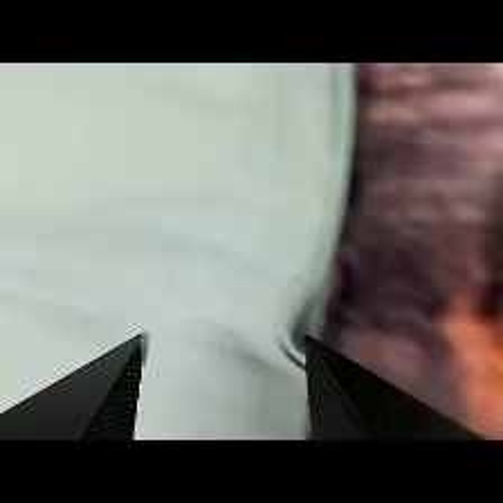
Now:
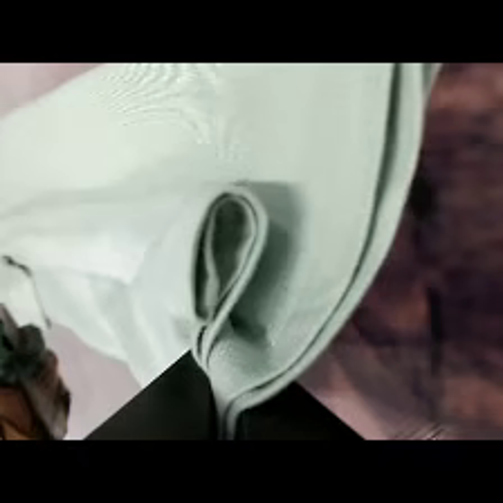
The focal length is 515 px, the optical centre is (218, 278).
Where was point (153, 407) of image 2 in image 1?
on the gripper
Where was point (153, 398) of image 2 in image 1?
on the gripper
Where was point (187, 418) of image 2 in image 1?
on the gripper
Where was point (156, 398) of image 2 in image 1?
on the gripper
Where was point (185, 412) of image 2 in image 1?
on the gripper
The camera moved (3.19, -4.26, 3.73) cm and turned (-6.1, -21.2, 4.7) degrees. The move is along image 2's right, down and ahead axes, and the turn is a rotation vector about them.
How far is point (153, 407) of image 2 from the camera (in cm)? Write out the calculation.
Same point in image 1: it moves with the camera, so can't triangulate
Estimated depth: about 13.5 cm
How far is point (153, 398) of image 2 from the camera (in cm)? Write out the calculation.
Same point in image 1: it moves with the camera, so can't triangulate
Estimated depth: about 14.0 cm
